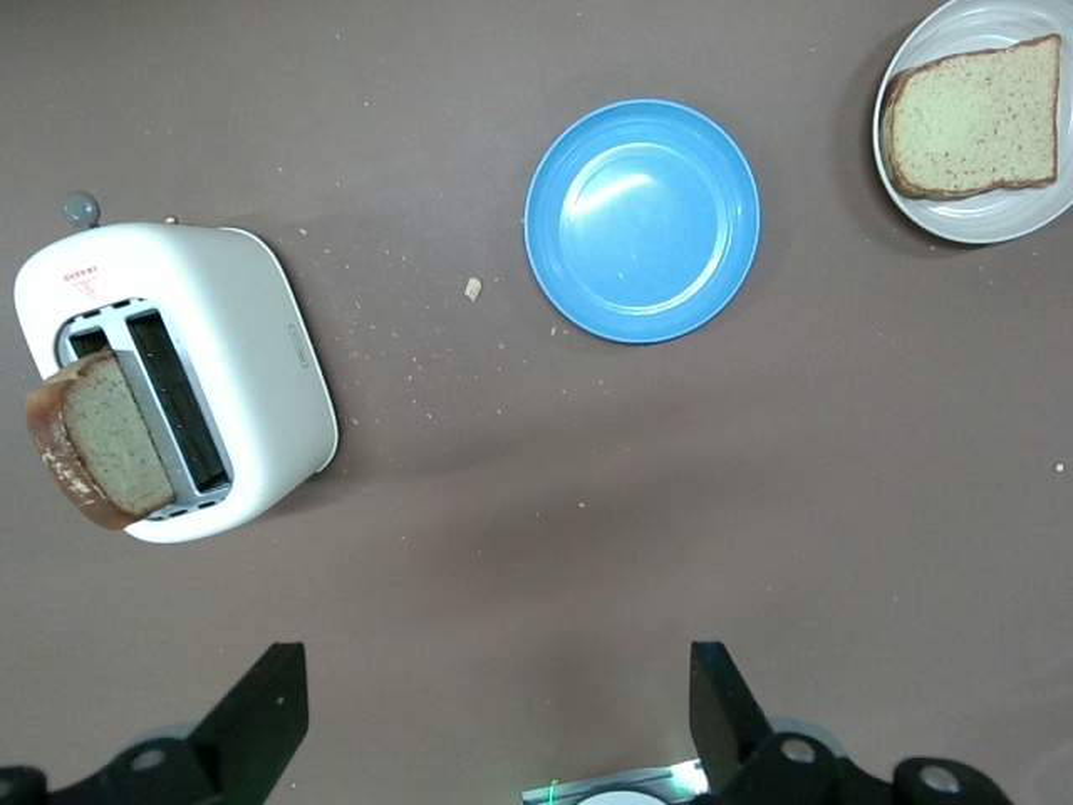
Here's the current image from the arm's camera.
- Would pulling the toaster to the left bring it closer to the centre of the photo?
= no
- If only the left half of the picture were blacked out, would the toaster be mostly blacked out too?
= yes
